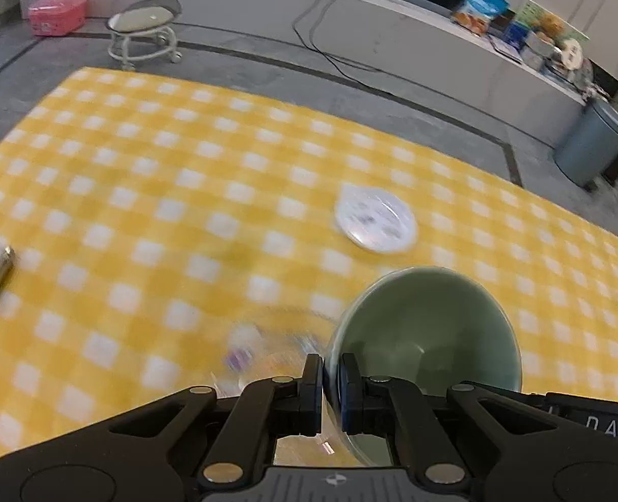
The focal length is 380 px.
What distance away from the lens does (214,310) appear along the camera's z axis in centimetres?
32.9

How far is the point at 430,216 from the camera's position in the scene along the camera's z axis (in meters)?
0.456

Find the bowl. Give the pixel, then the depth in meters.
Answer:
(429, 330), 0.180 meters

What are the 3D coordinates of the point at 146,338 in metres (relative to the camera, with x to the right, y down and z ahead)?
(-0.142, 0.073, 0.301)

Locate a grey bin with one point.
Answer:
(591, 142)

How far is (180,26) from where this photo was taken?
144.2 centimetres

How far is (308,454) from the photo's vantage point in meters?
0.270

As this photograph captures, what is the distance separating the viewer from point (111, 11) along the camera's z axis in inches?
55.01

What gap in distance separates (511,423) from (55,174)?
487 mm

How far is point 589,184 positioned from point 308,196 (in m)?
1.651

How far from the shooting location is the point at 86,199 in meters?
0.367

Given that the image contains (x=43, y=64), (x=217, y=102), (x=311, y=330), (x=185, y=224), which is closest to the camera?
(x=311, y=330)

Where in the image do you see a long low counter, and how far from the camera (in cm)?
(384, 21), 131.0 cm

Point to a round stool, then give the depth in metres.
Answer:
(146, 31), 1.080 metres

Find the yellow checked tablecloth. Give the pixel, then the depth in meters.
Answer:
[156,162], 0.416 meters

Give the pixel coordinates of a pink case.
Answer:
(57, 10)

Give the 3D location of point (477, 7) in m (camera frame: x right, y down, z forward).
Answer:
(0.717, -1.097, 1.302)

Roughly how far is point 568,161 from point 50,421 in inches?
74.10

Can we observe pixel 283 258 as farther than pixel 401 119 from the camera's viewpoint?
No

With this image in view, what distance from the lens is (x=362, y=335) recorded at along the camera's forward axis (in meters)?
0.169

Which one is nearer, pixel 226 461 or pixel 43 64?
pixel 226 461

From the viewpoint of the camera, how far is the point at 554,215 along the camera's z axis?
53.5cm

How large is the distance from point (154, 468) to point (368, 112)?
1358mm
